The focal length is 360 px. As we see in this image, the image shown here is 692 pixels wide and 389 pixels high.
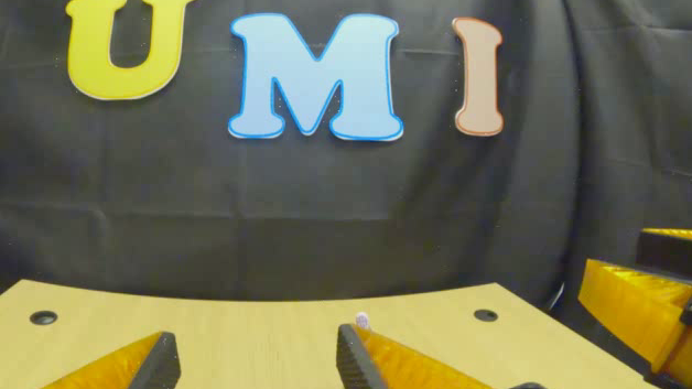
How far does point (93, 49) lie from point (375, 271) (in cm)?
84.7

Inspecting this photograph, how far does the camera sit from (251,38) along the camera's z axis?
620 mm

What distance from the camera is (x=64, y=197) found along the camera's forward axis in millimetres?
571

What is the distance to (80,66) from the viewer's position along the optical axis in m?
0.530

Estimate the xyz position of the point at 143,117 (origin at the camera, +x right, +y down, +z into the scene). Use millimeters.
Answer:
(-392, -177, 597)

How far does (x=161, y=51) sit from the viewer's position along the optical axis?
58.7cm

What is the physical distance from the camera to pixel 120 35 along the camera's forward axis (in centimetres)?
55.2

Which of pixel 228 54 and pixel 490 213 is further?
pixel 490 213

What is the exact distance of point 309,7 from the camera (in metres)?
0.653

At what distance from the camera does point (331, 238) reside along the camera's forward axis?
0.757 m

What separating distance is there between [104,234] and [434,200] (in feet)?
2.449

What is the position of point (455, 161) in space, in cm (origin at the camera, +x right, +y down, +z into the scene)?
(26.5, -8.5, 81.2)

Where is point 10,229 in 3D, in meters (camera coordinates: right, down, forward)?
(-0.771, 0.108, 0.544)

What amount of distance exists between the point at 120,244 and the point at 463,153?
2.659 feet

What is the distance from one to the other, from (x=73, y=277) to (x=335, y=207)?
24.79 inches

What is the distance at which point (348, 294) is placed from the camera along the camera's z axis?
0.805 m

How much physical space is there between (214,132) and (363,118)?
308 millimetres

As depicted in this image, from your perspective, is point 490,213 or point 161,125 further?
point 490,213

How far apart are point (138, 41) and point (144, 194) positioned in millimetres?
372

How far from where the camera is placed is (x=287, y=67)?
654 mm
